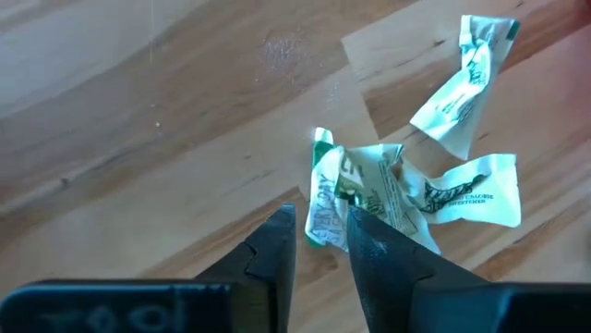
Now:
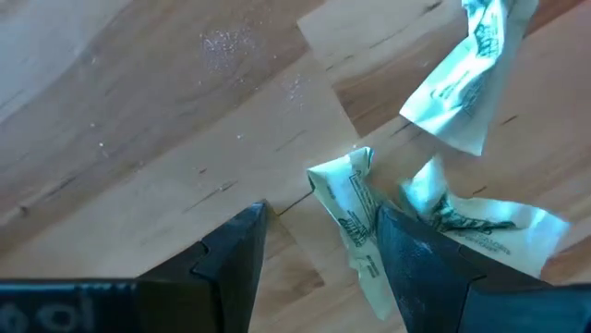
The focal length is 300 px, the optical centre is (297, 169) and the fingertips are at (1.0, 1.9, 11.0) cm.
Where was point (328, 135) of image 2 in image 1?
[355, 134]
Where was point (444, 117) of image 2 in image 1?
[445, 127]
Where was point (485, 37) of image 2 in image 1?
[475, 70]
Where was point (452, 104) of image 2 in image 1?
[451, 118]
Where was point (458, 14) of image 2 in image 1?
[456, 51]
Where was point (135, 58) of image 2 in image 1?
[203, 50]
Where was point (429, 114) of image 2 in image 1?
[434, 123]
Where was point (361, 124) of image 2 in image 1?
[381, 128]
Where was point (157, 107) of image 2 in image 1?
[216, 96]
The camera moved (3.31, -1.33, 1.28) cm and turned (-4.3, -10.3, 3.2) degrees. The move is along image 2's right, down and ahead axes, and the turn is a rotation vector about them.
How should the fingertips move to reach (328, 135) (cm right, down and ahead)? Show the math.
Match in image 1: (355, 134)
Lens distortion: small
Without the rotation = (355, 134) rotated by (4.3, 10.3, -3.2) degrees = (412, 103)
Disparity in x = 412 - 328 = 84 px
Pixels from centre = 412 - 297 = 115 px
Depth = (focal length × move right - pixels from centre × move ahead) / disparity = (300 × 3.31 - 115 × 1.28) / 84 = (993 - 147.2) / 84 = 845.8 / 84 = 10.1 cm
Right of the camera = (x - centre x) × depth / focal length = (328 - 297) × 10.1 / 300 = 1.0 cm
Down from the camera = (y - centre y) × depth / focal length = (135 - 169) × 10.1 / 300 = -1.1 cm
From the fingertips = (right, down, depth) - fingertips = (1.0, -1.1, 10.1) - (1.0, 1.9, 11.0) = (0.0, -3.0, -0.9) cm
If I closed now, would that point be between the fingertips? no
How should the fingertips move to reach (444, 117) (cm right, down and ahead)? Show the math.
Match in image 1: (445, 127)
Lens distortion: small
Without the rotation = (445, 127) rotated by (4.3, 10.3, -3.2) degrees = (519, 86)
Disparity in x = 519 - 444 = 75 px
Pixels from centre = 519 - 297 = 222 px
Depth = (focal length × move right - pixels from centre × move ahead) / disparity = (300 × 3.31 - 222 × 1.28) / 75 = (993 - 284.16) / 75 = 708.84 / 75 = 9.5 cm
Right of the camera = (x - centre x) × depth / focal length = (444 - 297) × 9.5 / 300 = 4.7 cm
Down from the camera = (y - centre y) × depth / focal length = (117 - 169) × 9.5 / 300 = -1.6 cm
From the fingertips = (right, down, depth) - fingertips = (4.7, -1.6, 9.5) - (1.0, 1.9, 11.0) = (3.7, -3.5, -1.5) cm
If I closed now, would that point be between the fingertips? no
